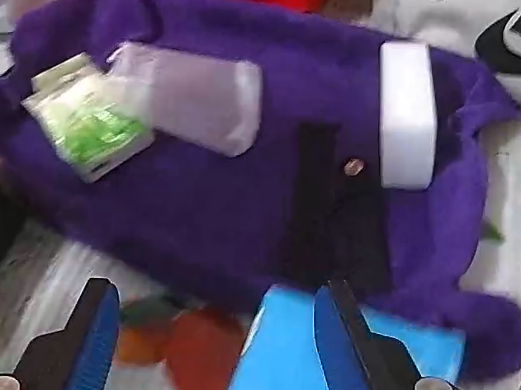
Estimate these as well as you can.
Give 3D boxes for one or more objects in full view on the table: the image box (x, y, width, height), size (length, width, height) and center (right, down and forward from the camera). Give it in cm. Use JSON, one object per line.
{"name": "green packet", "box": [24, 54, 130, 128], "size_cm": [8.6, 5.4, 3.9], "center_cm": [-11.5, -4.5, 32.4]}

